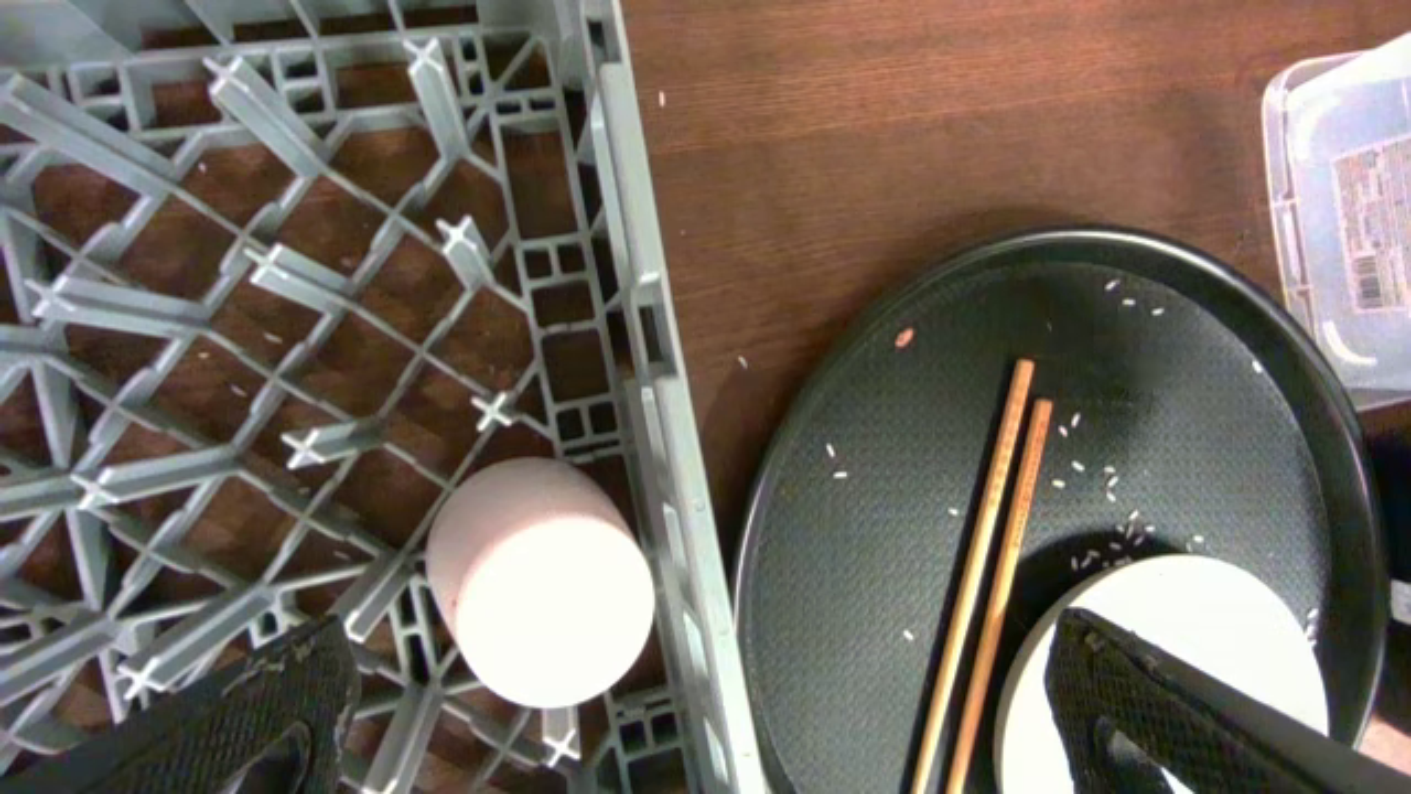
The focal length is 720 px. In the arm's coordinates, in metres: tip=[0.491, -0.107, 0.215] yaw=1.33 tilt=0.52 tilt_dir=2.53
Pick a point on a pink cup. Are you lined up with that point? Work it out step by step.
Pink cup: pixel (541, 578)
Where the gripper would land: (618, 517)
Gap right in the picture ~ -0.023 m
Gap up in the picture ~ -0.015 m
Picture right, in the arm's axes = (cos(yaw), sin(yaw)) = (cos(1.33), sin(1.33)) = (0.238, 0.971)
Picture up, in the arm's axes = (-sin(yaw), cos(yaw)) = (-0.971, 0.238)
Move = gap right * picture right + gap up * picture up = -0.023 * (0.238, 0.971) + (-0.015) * (-0.971, 0.238) = (0.009, -0.026) m
Goal = tip + move = (0.491, -0.107) + (0.009, -0.026) = (0.500, -0.133) m
Distance to move = sqrt(0.009**2 + (-0.026)**2) = 0.028 m
Lined up (within 0.02 m)? 0.028 >= 0.02, so no
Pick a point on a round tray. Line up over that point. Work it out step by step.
Round tray: pixel (882, 508)
Where the gripper would land: (618, 517)
Gap right in the picture ~ 0.130 m
Gap up in the picture ~ -0.010 m
Picture right, in the arm's axes = (cos(yaw), sin(yaw)) = (cos(1.33), sin(1.33)) = (0.238, 0.971)
Picture up, in the arm's axes = (-sin(yaw), cos(yaw)) = (-0.971, 0.238)
Move = gap right * picture right + gap up * picture up = 0.130 * (0.238, 0.971) + (-0.010) * (-0.971, 0.238) = (0.041, 0.124) m
Goal = tip + move = (0.491, -0.107) + (0.041, 0.124) = (0.532, 0.017) m
Distance to move = sqrt(0.041**2 + 0.124**2) = 0.131 m
Already lined up (within 0.02 m)? 0.131 >= 0.02, so no
